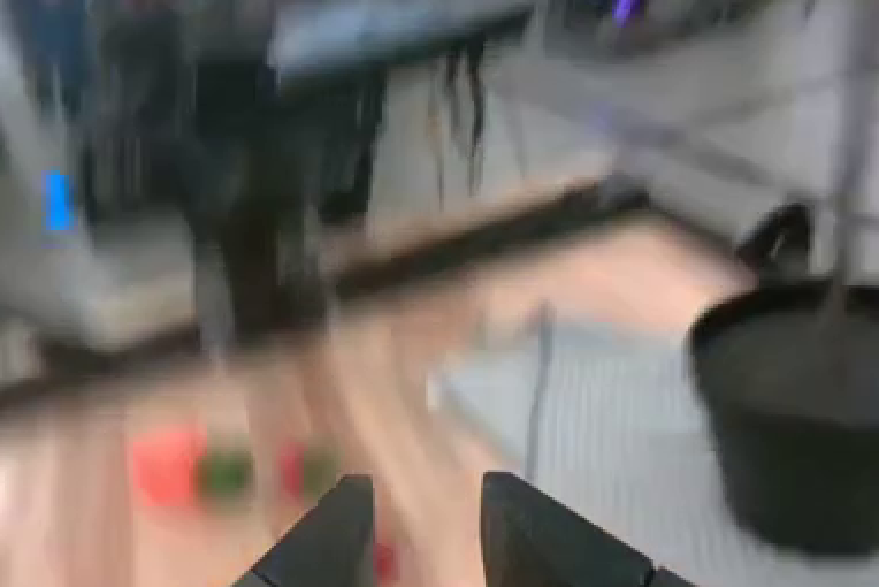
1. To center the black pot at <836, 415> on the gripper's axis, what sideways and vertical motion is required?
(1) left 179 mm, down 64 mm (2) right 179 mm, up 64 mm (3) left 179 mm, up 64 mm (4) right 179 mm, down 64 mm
(4) right 179 mm, down 64 mm
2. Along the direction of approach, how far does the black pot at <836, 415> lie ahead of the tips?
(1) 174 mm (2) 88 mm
(1) 174 mm
